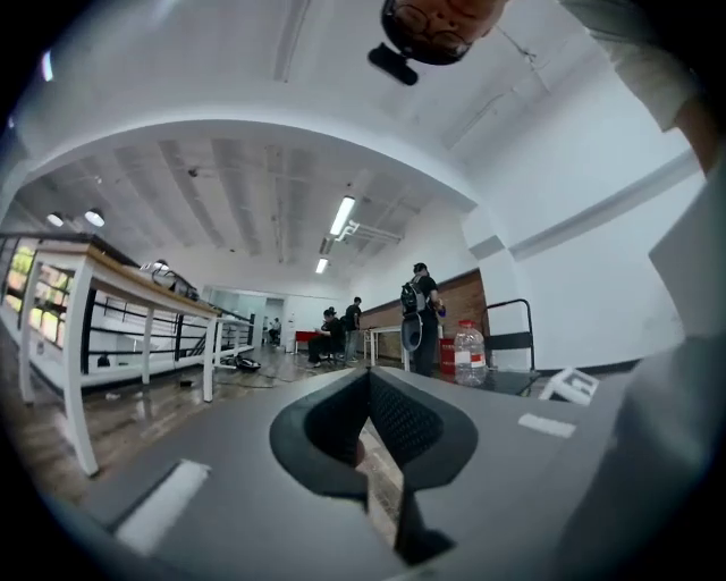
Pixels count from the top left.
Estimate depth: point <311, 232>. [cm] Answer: 1297.8 cm
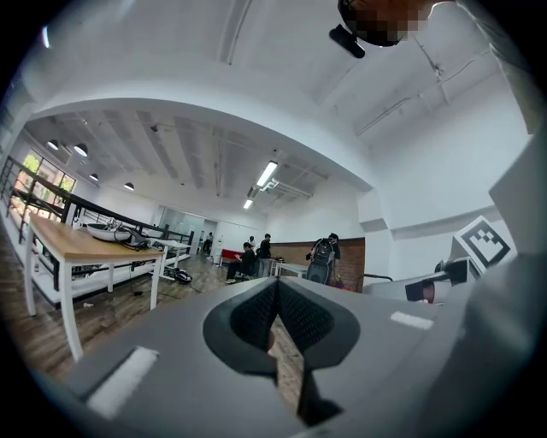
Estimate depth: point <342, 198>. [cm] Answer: 791.4 cm
